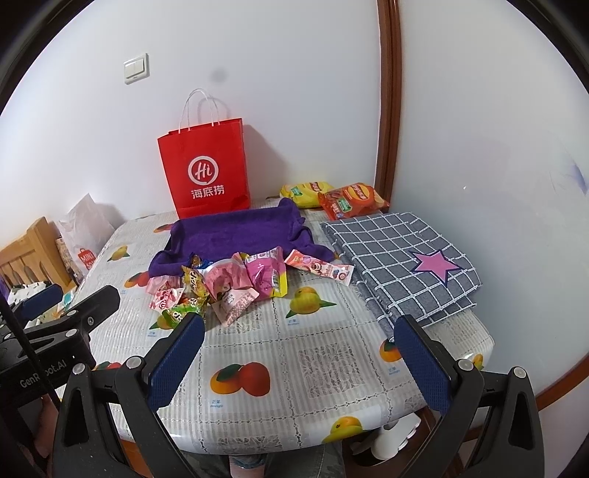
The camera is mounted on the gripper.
The distance between the lens and the surface at (307,369) is 28.1 centimetres.
The range from the camera to the surface at (219,89) is 50.8 centimetres.
A string stretched from the surface at (394,216) to the surface at (178,355) would measure 59.5 centimetres.
The z-distance from the camera to the surface at (178,355) is 7.8 centimetres.
